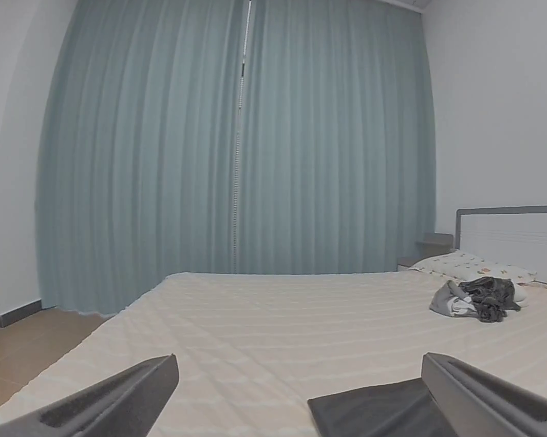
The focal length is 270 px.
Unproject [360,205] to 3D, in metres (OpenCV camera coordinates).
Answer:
(0.670, -0.105, 1.999)

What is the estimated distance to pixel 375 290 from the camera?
1226mm

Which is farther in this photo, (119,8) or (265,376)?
(119,8)

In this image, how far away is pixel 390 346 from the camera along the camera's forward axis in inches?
24.57

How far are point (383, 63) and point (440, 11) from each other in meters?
0.793

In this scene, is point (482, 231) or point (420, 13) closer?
point (482, 231)

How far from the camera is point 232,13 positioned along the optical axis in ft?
6.218

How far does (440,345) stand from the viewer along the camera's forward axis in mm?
595

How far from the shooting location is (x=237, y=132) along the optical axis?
191.2 centimetres

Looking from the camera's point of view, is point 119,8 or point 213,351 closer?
point 213,351

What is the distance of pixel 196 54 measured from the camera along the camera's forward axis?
187.4 cm

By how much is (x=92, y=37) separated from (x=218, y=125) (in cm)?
144.6

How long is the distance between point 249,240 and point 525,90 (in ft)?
6.893

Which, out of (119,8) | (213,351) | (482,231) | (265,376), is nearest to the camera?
(265,376)

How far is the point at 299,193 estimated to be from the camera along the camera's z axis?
1.959 metres

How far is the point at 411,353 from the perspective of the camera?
0.581 meters

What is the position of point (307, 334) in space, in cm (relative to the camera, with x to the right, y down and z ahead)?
(9.8, 34.0, 73.7)

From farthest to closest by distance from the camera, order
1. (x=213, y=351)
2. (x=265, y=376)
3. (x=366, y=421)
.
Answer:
(x=213, y=351), (x=265, y=376), (x=366, y=421)

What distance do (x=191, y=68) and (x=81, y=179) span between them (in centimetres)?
117.7

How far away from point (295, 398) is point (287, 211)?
61.77 inches

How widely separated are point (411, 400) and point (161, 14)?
277.6 centimetres

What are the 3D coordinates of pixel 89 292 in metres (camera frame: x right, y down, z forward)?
(-1.423, 0.546, 1.788)
